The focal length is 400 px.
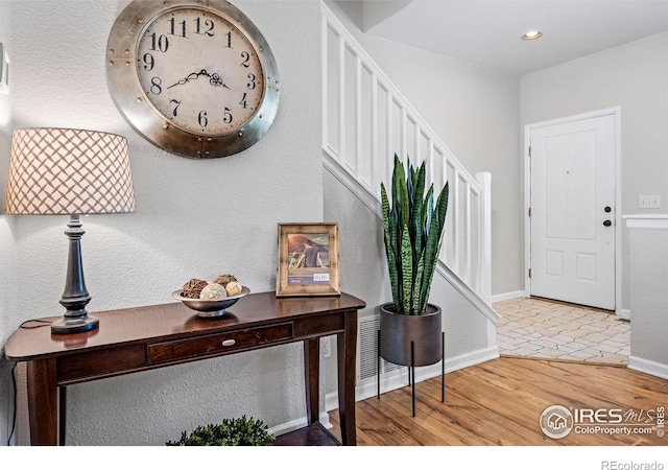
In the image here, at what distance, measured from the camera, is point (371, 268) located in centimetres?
242

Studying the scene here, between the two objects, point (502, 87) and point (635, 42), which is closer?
point (635, 42)

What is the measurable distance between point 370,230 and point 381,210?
0.46ft

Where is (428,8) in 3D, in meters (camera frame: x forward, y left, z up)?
(3.21, -0.75, 1.80)

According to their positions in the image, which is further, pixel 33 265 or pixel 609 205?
pixel 609 205

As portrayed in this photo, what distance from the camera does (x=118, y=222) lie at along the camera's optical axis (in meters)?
1.53

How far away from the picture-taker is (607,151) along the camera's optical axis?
4.10 meters

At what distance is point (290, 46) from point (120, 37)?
28.8 inches

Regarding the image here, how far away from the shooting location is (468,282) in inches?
113

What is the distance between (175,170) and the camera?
1639mm

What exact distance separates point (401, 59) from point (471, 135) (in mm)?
1171

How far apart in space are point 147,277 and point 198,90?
771 millimetres

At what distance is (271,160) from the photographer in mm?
1864

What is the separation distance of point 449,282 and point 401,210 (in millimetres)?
821

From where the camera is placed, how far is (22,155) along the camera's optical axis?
1158mm

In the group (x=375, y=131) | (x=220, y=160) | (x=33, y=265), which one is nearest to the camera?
(x=33, y=265)

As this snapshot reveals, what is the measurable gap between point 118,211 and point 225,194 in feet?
1.76

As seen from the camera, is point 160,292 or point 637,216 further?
point 637,216

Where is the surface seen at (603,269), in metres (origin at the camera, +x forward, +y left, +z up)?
(4.18, -2.79, -0.36)

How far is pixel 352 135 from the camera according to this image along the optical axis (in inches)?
138

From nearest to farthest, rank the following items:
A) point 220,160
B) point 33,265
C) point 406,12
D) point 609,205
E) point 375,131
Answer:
1. point 33,265
2. point 220,160
3. point 375,131
4. point 406,12
5. point 609,205

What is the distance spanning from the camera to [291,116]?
1.91 metres

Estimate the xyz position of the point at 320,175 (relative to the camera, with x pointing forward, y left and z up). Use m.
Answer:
(2.03, 0.07, 0.30)
